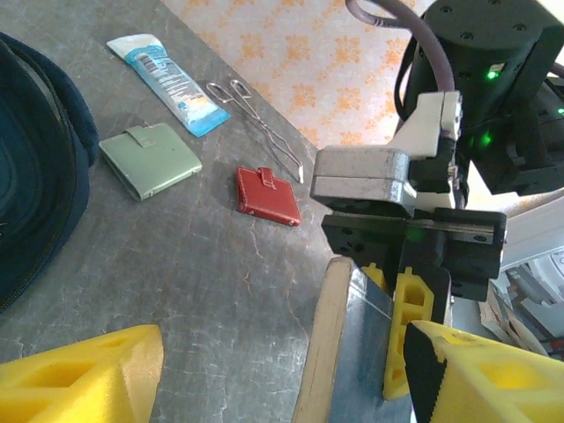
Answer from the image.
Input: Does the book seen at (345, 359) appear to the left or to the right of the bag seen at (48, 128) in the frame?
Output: right
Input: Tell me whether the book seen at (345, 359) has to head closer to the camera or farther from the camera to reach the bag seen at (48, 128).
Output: farther
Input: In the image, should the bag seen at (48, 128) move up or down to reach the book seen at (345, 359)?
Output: down
